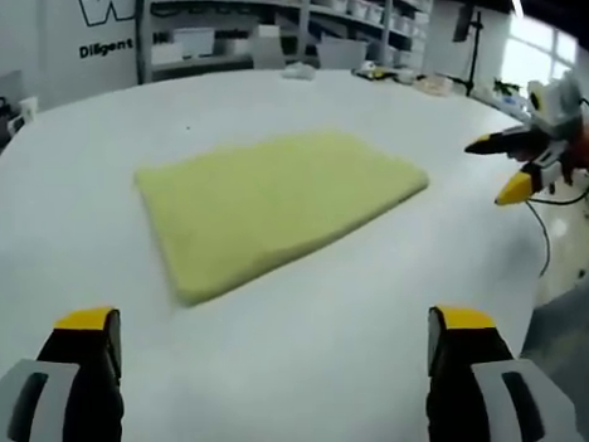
Prompt: what is distance of point (87, 113) to the camera
Give it in inches.
Response: 20.8 in or so.

Prompt: Who's closer to the camera, point (207, 53) or point (478, 183)?
Response: Going with point (478, 183).

Prompt: Is point (471, 22) in excess of 20 in from the lens? (Y/N)
Response: Y.

Prompt: Can you tell how far point (429, 14) is from the camera (inches)?
Response: Depth: 137.5 in.

Prompt: Guess how far point (467, 197) is from the lens. Give it in inches.
Response: 14.1 in.

